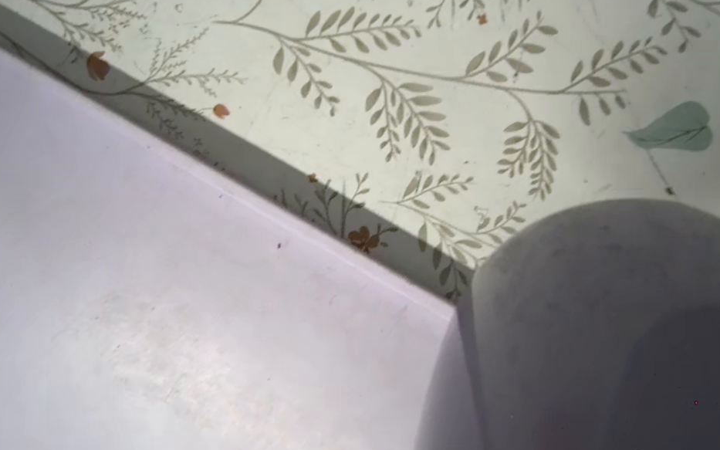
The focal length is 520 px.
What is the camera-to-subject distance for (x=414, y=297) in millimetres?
214

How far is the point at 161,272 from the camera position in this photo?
23.9cm

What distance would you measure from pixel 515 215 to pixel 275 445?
13.9 cm

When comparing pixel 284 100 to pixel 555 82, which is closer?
pixel 555 82

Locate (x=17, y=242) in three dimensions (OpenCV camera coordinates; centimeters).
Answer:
(-15.0, 0.6, 25.2)

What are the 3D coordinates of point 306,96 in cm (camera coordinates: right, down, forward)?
(-2.1, -5.1, 21.9)

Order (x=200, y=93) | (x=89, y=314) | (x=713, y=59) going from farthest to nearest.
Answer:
(x=89, y=314) > (x=200, y=93) > (x=713, y=59)

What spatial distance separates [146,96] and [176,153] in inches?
1.24

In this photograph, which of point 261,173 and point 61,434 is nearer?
point 261,173

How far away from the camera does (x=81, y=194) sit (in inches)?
9.54

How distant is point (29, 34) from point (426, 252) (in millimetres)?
195

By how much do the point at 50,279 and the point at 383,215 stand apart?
0.152 meters

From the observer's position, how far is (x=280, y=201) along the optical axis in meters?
0.226

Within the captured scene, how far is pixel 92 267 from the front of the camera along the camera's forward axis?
9.67 inches

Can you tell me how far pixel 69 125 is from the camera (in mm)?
240

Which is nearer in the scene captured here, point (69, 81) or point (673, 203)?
point (673, 203)

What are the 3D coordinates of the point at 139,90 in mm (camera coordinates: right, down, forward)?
(-93, -55, 234)

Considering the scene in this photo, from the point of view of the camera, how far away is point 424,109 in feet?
0.684

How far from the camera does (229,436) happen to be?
241 mm

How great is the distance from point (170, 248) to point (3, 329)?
0.089 meters

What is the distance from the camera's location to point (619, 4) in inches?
7.36

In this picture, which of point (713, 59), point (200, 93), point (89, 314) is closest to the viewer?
point (713, 59)

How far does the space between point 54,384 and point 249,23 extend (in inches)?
6.91
